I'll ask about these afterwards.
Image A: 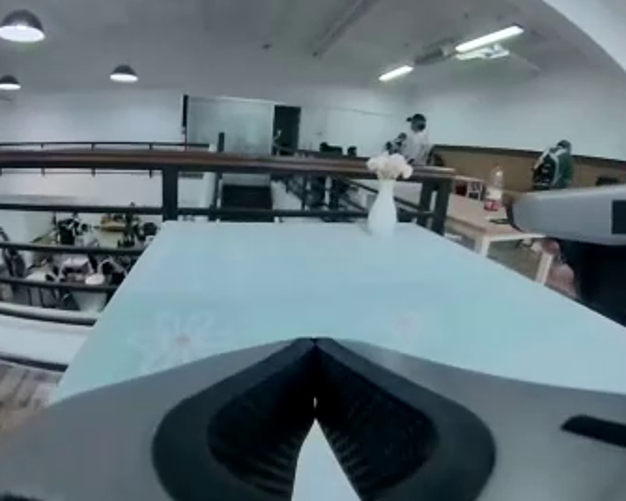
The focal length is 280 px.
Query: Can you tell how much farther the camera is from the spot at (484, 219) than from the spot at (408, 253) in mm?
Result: 598
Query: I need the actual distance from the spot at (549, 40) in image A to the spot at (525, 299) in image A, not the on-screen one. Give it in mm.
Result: 5295
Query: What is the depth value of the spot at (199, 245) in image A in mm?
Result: 750
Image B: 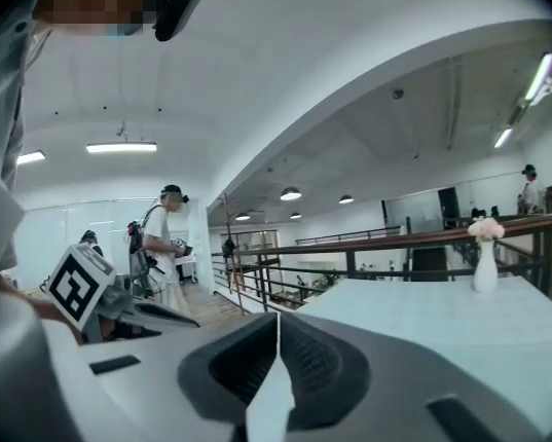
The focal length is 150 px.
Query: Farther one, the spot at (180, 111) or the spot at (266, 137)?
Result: spot at (180, 111)
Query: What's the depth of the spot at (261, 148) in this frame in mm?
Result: 1798
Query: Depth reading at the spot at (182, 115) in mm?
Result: 2496
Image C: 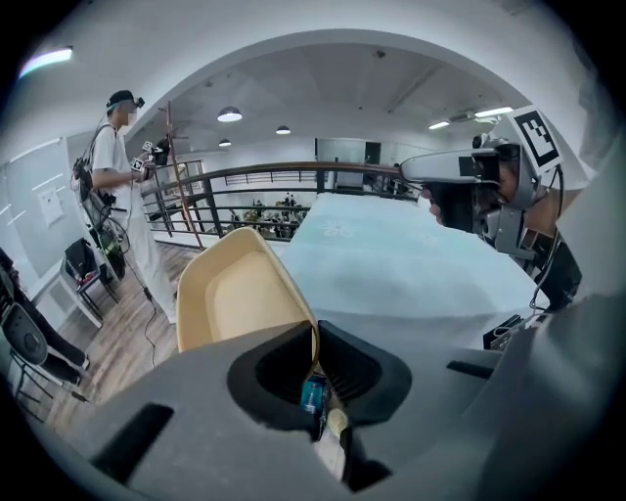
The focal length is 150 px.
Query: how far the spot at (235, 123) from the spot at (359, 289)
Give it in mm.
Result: 7178
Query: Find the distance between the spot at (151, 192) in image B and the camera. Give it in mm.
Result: 3007
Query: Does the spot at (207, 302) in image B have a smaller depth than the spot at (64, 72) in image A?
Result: yes
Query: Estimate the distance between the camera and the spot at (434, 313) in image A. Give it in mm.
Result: 540
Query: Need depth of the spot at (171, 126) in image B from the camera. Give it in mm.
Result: 2636
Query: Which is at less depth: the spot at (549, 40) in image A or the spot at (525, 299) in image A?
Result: spot at (525, 299) in image A
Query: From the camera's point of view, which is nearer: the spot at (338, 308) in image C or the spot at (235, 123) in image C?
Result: spot at (338, 308) in image C
